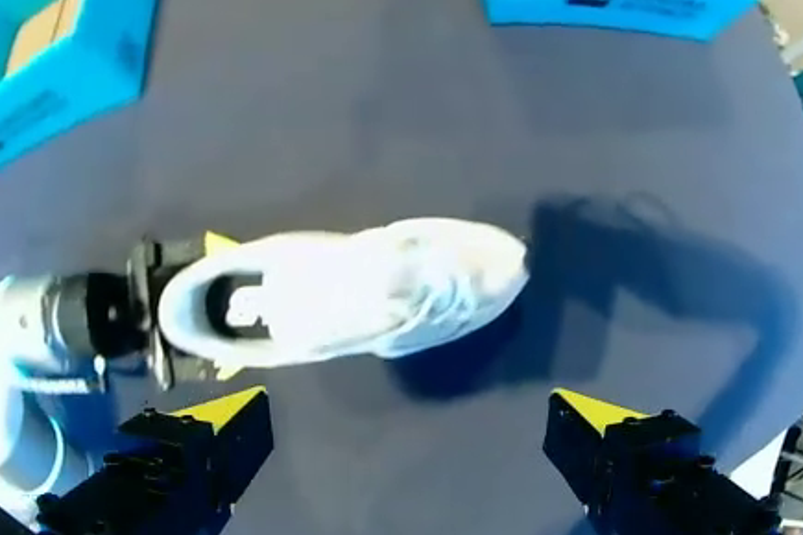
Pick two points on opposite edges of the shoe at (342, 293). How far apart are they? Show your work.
Actual span ≈ 8.2 cm
Endpoints: (336, 235), (349, 354)
Span in pixels = √((349 − 336)² + (354 − 235)²) = 120 px
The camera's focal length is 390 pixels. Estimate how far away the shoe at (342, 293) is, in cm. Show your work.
Distance = focal length × actual span ÷ span in pixels = 390 × 8.2 ÷ 120 = 26.6 cm
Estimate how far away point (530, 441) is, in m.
0.347
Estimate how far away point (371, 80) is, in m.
0.361
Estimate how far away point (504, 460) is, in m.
0.344
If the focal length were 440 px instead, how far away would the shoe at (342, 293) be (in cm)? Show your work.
Distance = focal length × actual span ÷ span in pixels = 440 × 8.2 ÷ 120 = 30.1 cm
